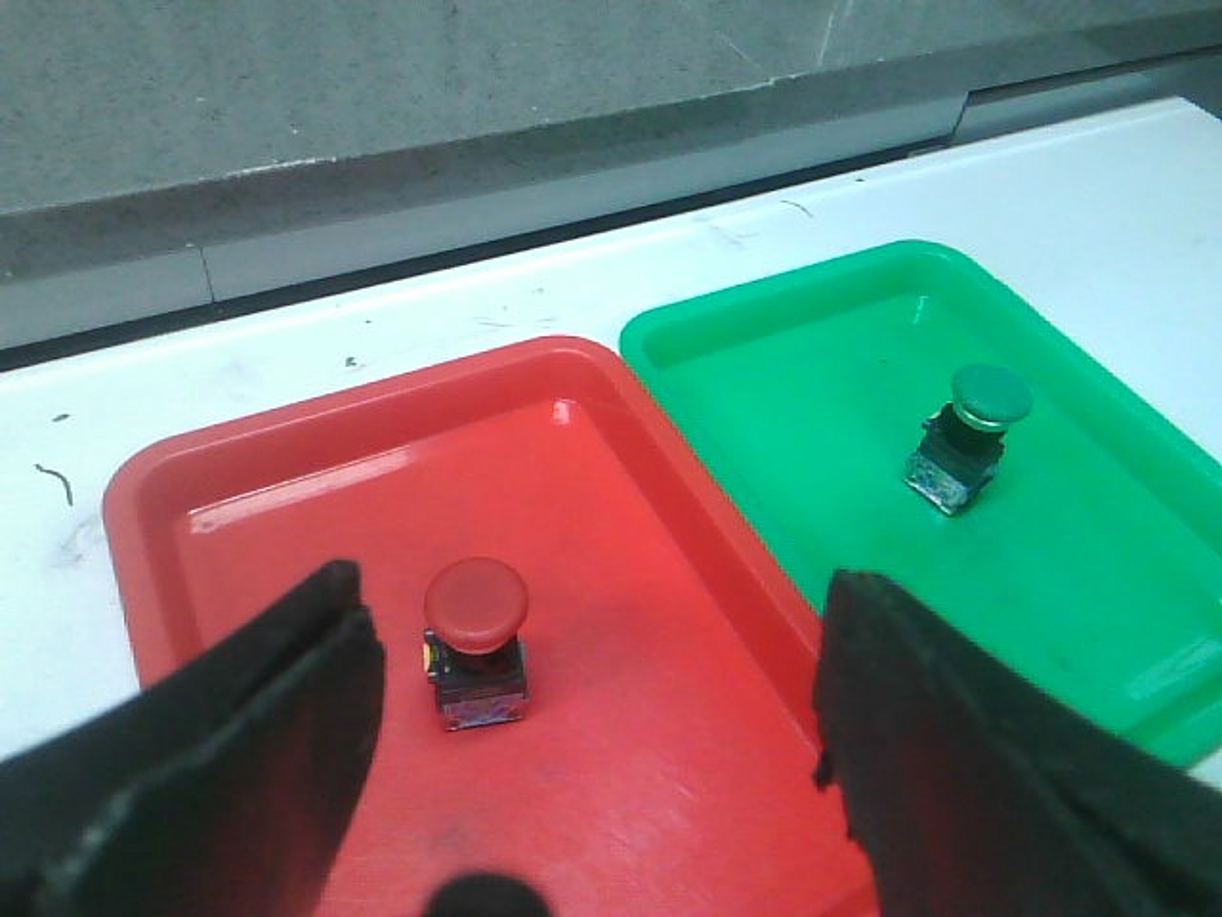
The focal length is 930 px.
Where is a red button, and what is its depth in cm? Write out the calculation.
Location: (478, 597)
Endpoints: (442, 639), (512, 569)
Size in pixels = √((512 - 442)² + (639 - 569)²) = 99 px
True size ≈ 3.6 cm
Depth = focal length · true size / size in pixels = 930 · 3.6 / 99 = 33.8 cm
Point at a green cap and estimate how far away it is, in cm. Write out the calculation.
Location: (995, 400)
Endpoints: (953, 398), (1032, 398)
Size in pixels = 1032 - 953 = 79 px
True size ≈ 3.6 cm
Depth = focal length · true size / size in pixels = 930 · 3.6 / 79 = 42.4 cm
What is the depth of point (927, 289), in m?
0.626
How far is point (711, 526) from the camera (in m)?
0.441
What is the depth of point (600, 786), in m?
0.376
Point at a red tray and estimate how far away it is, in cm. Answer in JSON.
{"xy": [652, 791], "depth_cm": 37.6}
